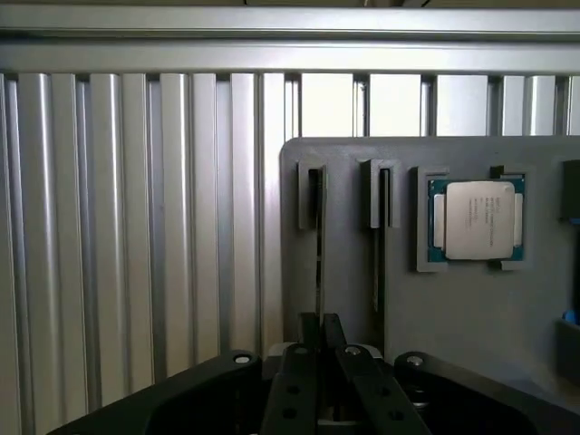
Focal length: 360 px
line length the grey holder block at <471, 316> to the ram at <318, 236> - 10.2 cm
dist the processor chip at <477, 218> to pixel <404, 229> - 3.8 cm
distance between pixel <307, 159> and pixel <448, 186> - 7.7 cm
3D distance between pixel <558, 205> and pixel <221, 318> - 20.7 cm
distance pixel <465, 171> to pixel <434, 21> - 8.9 cm
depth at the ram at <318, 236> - 19.8 cm
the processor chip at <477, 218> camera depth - 18.9 cm
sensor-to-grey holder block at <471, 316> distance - 20.6 cm
